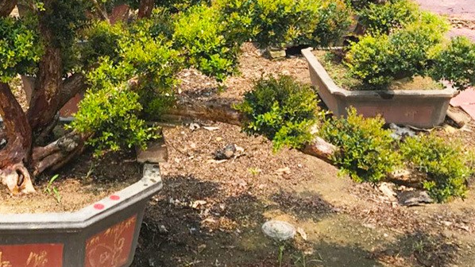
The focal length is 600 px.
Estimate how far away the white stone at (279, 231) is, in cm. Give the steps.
Edges: (261, 226), (295, 235)
Physical size: about 20.4 cm
Size in pixels = sqrt((295 - 261)^2 + (235 - 226)^2) = 35 px
Distance from the camera = focal length * physical size / size in pixels = 600 * 20.4 / 35 = 349.7 cm
